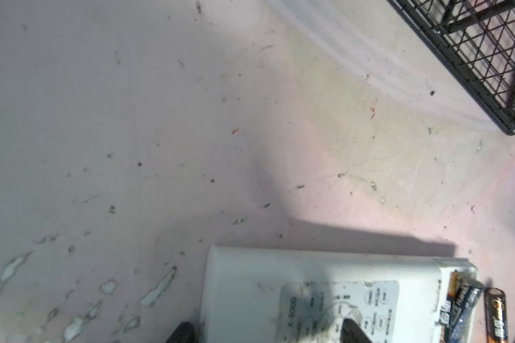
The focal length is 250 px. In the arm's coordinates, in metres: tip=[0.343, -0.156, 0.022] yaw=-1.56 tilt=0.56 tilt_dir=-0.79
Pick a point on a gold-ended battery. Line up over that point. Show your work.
Gold-ended battery: pixel (497, 331)
Going straight down, the gripper lands at: (261, 330)
Offset right in the image: about 0.176 m
Offset up in the image: about -0.049 m
Image right, in the arm's axes = (cos(yaw), sin(yaw)) = (cos(-1.56), sin(-1.56)) = (0.011, -1.000)
Image up, in the arm's axes = (-sin(yaw), cos(yaw)) = (1.000, 0.011)
Move = offset right * image right + offset up * image up = 0.176 * (0.011, -1.000) + (-0.049) * (1.000, 0.011) = (-0.047, -0.177) m
Goal = tip + move = (0.343, -0.156) + (-0.047, -0.177) = (0.296, -0.333) m
Length of the move = sqrt((-0.047)^2 + (-0.177)^2) = 0.183 m
Lined up already (within 0.02 m)? 0.183 >= 0.02, so no
